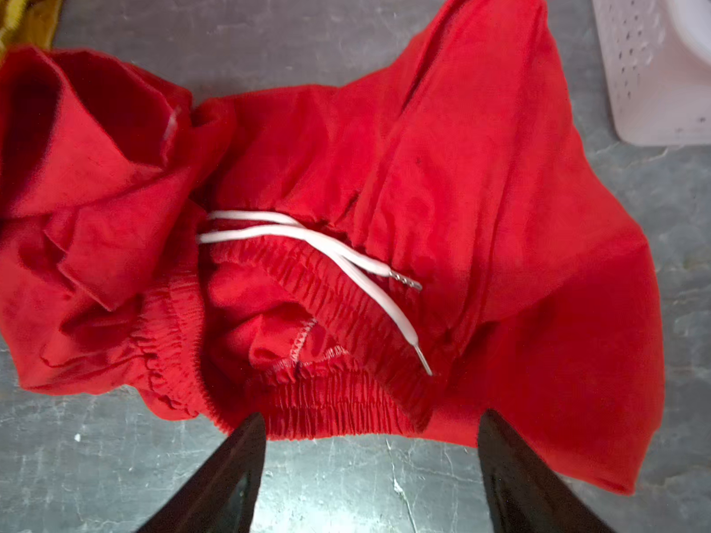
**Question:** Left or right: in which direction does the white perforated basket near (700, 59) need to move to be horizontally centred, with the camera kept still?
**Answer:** left

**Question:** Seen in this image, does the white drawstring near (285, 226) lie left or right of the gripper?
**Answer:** left

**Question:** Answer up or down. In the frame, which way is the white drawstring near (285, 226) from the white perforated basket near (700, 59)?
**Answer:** down

